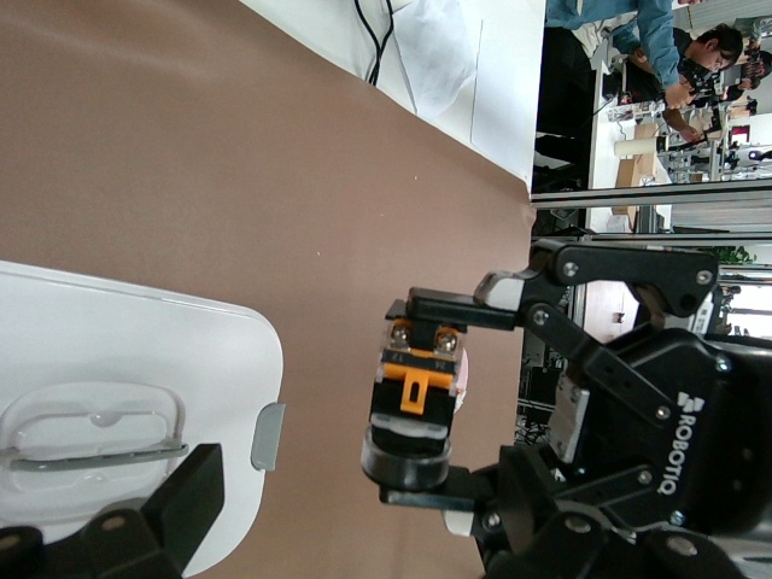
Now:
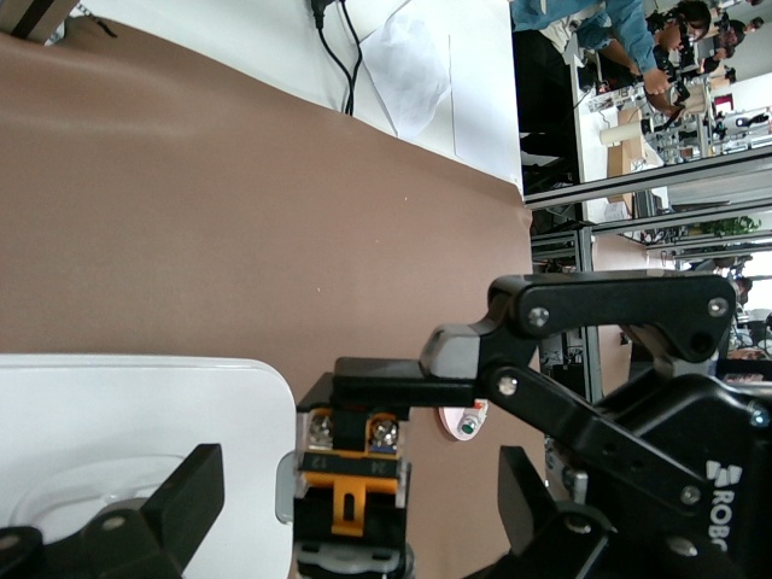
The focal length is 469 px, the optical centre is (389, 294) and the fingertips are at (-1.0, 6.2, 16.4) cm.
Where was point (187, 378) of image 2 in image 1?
[184, 315]
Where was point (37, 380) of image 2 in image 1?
[39, 292]
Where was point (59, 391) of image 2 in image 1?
[59, 307]
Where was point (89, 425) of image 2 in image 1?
[84, 345]
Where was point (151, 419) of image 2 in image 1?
[143, 349]
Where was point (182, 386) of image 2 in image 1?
[177, 322]
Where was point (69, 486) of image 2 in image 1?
[58, 400]
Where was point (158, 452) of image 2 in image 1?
[147, 383]
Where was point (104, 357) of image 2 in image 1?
[105, 281]
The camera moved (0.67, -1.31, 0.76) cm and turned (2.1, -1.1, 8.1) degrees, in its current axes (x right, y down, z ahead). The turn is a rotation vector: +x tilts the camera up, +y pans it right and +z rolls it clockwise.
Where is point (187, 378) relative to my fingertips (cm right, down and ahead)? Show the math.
In image 1: (184, 315)
Lens distortion: small
Corrected for the turn = (184, 315) rotated by (-2.1, 1.1, -8.1) degrees = (200, 360)
Disparity in y = 360 - 378 = -18 px
Pixels from centre = 360 - 294 = 66 px
Depth = (focal length * move down - pixels from centre * move ahead) / disparity = (469 * (-1.31) - 66 * 0.76) / (-18) = (-614.39 - 50.16) / (-18) = -664.55 / (-18) = 36.9 cm
Right of the camera = (x - centre x) * depth / focal length = (187 - 389) * 36.9 / 469 = -15.9 cm
Down from the camera = (y - centre y) * depth / focal length = (378 - 294) * 36.9 / 469 = 6.6 cm
Offset = (right, down, depth) - fingertips = (-15.9, 6.6, 36.9) - (-1.0, 6.2, 16.4) = (-14.9, 0.4, 20.5) cm
If I closed now, would that point be between the fingertips? no
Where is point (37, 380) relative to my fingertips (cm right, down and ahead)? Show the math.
In image 1: (39, 292)
Lens distortion: small
Corrected for the turn = (39, 292) rotated by (-2.1, 1.1, -8.1) degrees = (56, 357)
Disparity in y = 357 - 380 = -23 px
Pixels from centre = 357 - 294 = 63 px
Depth = (focal length * move down - pixels from centre * move ahead) / disparity = (469 * (-1.31) - 63 * 0.76) / (-23) = (-614.39 - 47.88) / (-23) = -662.27 / (-23) = 28.8 cm
Right of the camera ~ -21.9 cm
Down from the camera ~ 5.3 cm
Offset = (right, down, depth) - fingertips = (-21.9, 5.3, 28.8) - (-1.0, 6.2, 16.4) = (-20.9, -0.9, 12.4) cm
If I closed now, would that point be between the fingertips? no
